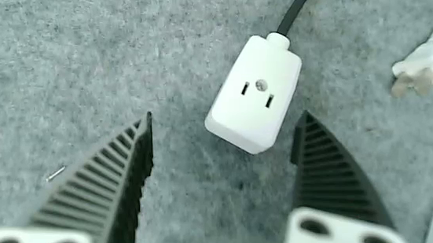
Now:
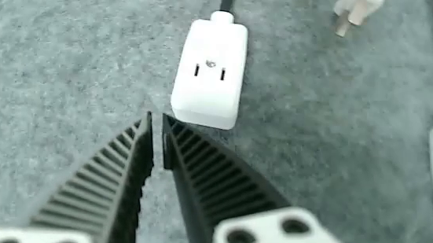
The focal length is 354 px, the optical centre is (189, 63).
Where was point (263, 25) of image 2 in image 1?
[312, 60]
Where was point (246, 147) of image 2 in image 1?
[263, 175]
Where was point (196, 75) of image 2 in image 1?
[242, 94]
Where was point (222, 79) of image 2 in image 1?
[267, 106]
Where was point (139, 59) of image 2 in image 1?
[181, 52]
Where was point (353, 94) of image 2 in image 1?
[376, 156]
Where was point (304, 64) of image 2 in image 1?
[340, 111]
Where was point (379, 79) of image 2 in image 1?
[404, 149]
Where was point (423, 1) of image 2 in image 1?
out of view
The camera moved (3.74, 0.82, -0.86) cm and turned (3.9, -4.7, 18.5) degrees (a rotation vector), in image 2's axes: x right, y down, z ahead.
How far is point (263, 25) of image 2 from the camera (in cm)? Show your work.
Same point in image 1: (312, 60)
Lens distortion: small
Corrected for the turn = (312, 60) rotated by (-3.9, 4.7, -18.5) degrees = (341, 39)
Parallax in x = 341 − 263 = 78 px
Pixels from centre = 341 − 189 = 152 px
Depth = (focal length × move right − pixels from centre × move ahead) ÷ parallax = (354 × 3.74 − 152 × (-0.86)) ÷ 78 = (1323.96 − (-130.72)) ÷ 78 = 1454.68 ÷ 78 = 18.6 cm
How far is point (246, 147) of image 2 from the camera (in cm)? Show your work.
Same point in image 1: (263, 175)
Lens distortion: small
Corrected for the turn = (263, 175) rotated by (-3.9, 4.7, -18.5) degrees = (333, 169)
Parallax in x = 333 − 246 = 87 px
Pixels from centre = 333 − 189 = 144 px
Depth = (focal length × move right − pixels from centre × move ahead) ÷ parallax = (354 × 3.74 − 144 × (-0.86)) ÷ 87 = (1323.96 − (-123.84)) ÷ 87 = 1447.8 ÷ 87 = 16.6 cm
